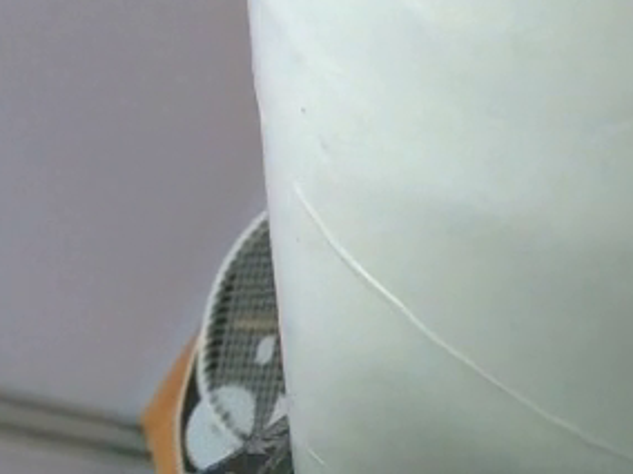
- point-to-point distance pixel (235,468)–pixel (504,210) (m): 0.05
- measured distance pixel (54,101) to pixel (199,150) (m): 0.10
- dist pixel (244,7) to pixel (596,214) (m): 0.68
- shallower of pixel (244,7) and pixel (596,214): pixel (596,214)
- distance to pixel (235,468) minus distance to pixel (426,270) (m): 0.04
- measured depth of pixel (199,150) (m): 0.77
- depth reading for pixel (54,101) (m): 0.73
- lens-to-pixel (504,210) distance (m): 0.07
